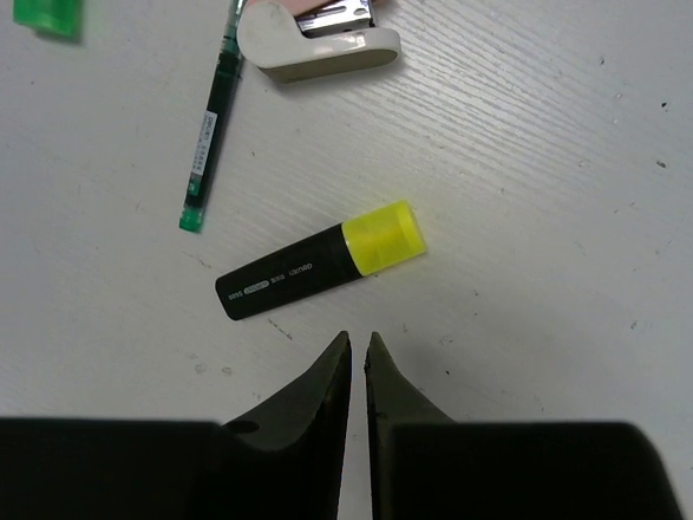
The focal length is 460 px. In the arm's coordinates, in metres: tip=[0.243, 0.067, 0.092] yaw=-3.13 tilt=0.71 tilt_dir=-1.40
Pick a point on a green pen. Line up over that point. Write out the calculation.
Green pen: at (229, 59)
Spot straight below the gripper: (387, 292)
Offset right in the picture ≈ -0.075 m
Offset up in the picture ≈ 0.109 m
Picture right, in the arm's axes = (cos(yaw), sin(yaw)) = (cos(-3.13), sin(-3.13)) = (-1.000, -0.012)
Picture up, in the arm's axes = (-sin(yaw), cos(yaw)) = (0.012, -1.000)
Move = offset right * picture right + offset up * picture up = -0.075 * (-1.000, -0.012) + 0.109 * (0.012, -1.000) = (0.076, -0.108) m
Goal = tip + move = (0.243, 0.067) + (0.076, -0.108) = (0.319, -0.041) m
Length of the move = sqrt(0.076^2 + (-0.108)^2) = 0.132 m
Lined up already (within 0.02 m)? 0.132 >= 0.02, so no
